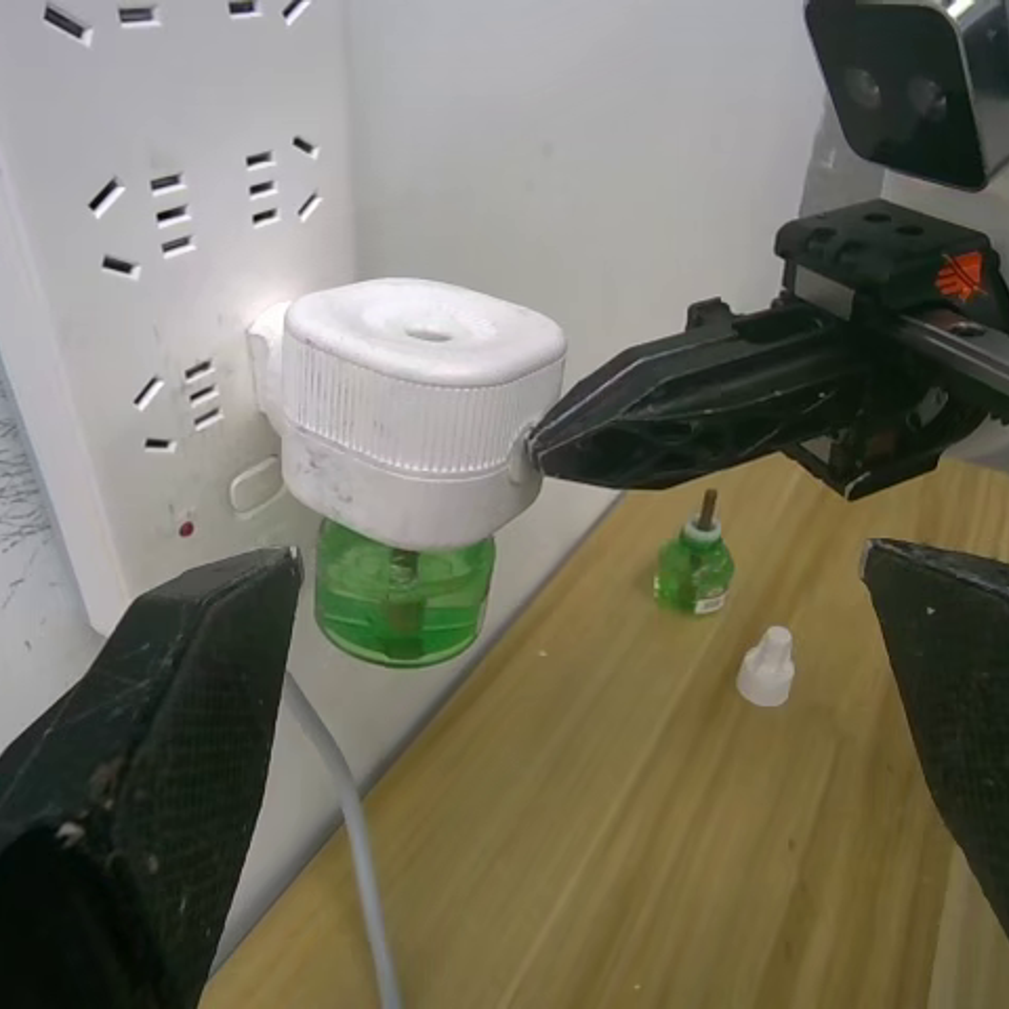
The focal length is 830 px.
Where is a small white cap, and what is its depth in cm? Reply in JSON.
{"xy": [764, 665], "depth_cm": 43.2}
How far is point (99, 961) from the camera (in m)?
0.060
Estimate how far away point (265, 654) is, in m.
0.088
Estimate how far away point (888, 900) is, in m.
0.354
